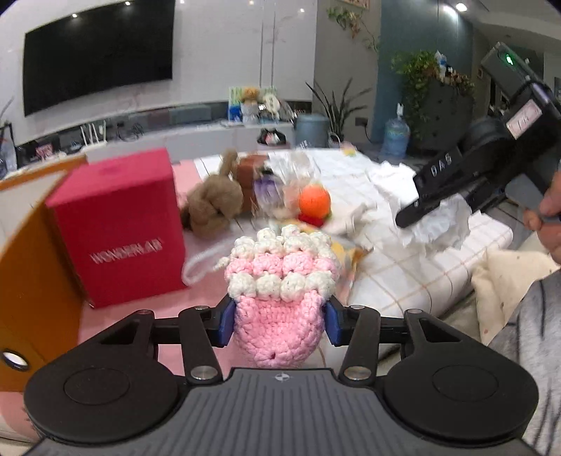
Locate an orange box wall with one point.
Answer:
(28, 266)

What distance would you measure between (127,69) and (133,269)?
1.787m

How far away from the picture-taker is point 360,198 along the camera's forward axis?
1.502 ft

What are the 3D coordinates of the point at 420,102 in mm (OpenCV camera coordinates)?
(1493, -1400, 2244)

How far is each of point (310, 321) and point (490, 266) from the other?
0.290 m

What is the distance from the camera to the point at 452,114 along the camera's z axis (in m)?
2.470

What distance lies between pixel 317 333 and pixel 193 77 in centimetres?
199.2

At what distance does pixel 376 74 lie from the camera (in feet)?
7.112

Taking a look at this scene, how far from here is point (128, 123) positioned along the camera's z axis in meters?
1.540

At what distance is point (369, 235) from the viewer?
0.353 metres

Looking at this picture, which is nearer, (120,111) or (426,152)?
(120,111)

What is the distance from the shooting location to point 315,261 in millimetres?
143

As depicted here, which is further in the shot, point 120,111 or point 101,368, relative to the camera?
point 120,111

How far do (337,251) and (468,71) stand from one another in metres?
4.295

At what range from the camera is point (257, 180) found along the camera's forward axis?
13.08 inches

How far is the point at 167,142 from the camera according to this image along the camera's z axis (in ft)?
4.999

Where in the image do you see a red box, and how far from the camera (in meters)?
(119, 224), 0.185 meters

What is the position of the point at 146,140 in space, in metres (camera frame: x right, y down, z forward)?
(-0.866, -0.604, 1.456)

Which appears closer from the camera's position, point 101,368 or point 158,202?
point 101,368
